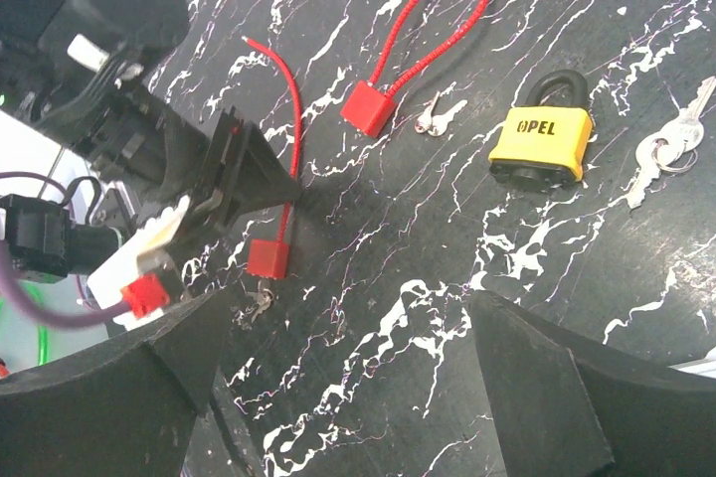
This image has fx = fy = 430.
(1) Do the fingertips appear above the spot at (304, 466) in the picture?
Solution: yes
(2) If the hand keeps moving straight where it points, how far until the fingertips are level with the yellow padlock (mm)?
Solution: 104 mm
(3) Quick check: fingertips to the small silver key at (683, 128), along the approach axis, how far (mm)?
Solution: 102 mm
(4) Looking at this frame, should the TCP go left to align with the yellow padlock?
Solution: no
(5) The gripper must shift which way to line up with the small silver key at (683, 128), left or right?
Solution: right
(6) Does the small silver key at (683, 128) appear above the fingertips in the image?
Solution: yes
